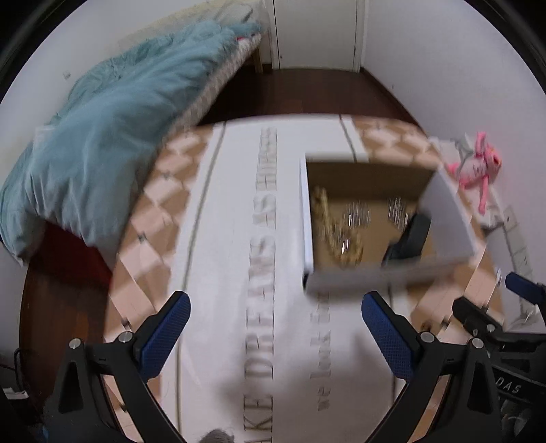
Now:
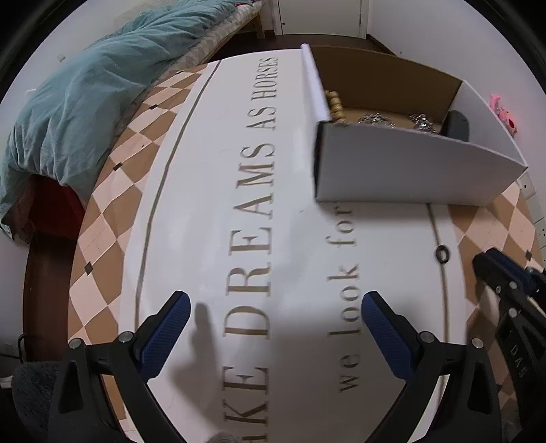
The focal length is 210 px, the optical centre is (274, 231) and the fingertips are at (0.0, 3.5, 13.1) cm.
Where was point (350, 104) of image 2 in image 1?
[336, 194]
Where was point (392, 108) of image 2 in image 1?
[371, 196]
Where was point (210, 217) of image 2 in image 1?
[230, 298]
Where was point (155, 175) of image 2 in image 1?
[180, 256]
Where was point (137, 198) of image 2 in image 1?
[167, 274]
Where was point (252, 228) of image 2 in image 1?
[261, 308]
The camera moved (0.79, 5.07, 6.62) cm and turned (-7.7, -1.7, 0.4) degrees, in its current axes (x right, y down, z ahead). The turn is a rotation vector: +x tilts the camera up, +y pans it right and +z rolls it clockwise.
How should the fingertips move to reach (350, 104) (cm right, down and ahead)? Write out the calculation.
Match in image 1: (336, 194)
Lens distortion: too large to triangulate
Depth ~ 17.1 cm
Right of the camera ~ 7.6 cm
Down from the camera ~ -12.7 cm
Offset = (right, down, depth) - fingertips = (7.6, -12.7, 17.1) - (0.0, 3.5, 13.1) = (7.6, -16.2, 4.0) cm
Between the fingers? no
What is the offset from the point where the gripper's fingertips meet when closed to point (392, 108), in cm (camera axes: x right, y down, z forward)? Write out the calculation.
Match in image 1: (371, 196)
Lens distortion: too large to triangulate
Depth ~ 16.3 cm
Right of the camera ~ 12.2 cm
Down from the camera ~ -12.8 cm
Offset = (right, down, depth) - fingertips = (12.2, -12.8, 16.3) - (0.0, 3.5, 13.1) = (12.2, -16.3, 3.2) cm
Between the fingers? no
